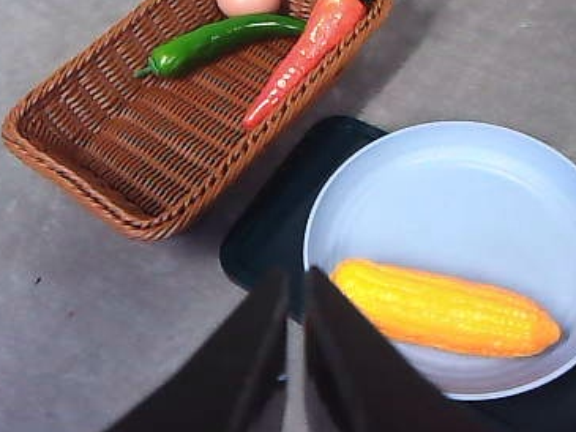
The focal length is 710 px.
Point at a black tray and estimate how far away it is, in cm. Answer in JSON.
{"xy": [564, 428], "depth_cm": 40.4}
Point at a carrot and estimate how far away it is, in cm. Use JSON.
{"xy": [302, 49], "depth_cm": 56.2}
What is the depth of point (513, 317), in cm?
40.9
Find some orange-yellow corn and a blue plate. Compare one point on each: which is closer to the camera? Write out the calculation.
Orange-yellow corn: at (445, 311), depth ≈ 41.6 cm
Blue plate: at (469, 199), depth ≈ 50.6 cm
Comparison: 41.6 < 50.6
Closer: orange-yellow corn
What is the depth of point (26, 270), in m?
0.536
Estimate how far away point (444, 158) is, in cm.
52.4
